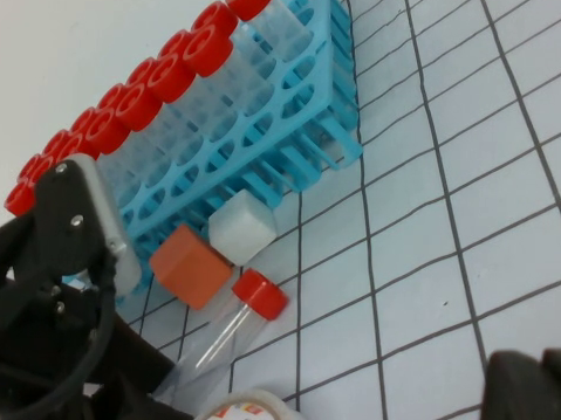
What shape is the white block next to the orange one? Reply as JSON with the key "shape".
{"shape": "cube"}
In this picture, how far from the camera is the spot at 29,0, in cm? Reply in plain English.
The scene depth at the spot at 29,0 is 64.0 cm.
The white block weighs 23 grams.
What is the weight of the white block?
The white block weighs 23 grams.
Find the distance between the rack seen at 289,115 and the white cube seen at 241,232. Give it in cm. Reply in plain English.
The actual distance between the rack seen at 289,115 and the white cube seen at 241,232 is close to 7.9 cm.
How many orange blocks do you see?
I see one orange block.
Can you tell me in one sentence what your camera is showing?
A blue rack filled with clear, red-capped tubes stands on a white surface with a dark grid, with a white block, an orange block and another red-capped tube in front of it and part of a black gripper in view.
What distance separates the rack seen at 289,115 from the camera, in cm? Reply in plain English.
The distance between the lens and the rack seen at 289,115 is 43.9 cm.
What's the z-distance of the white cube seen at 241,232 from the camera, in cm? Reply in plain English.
The camera sees the white cube seen at 241,232 at a depth of 43.9 cm.
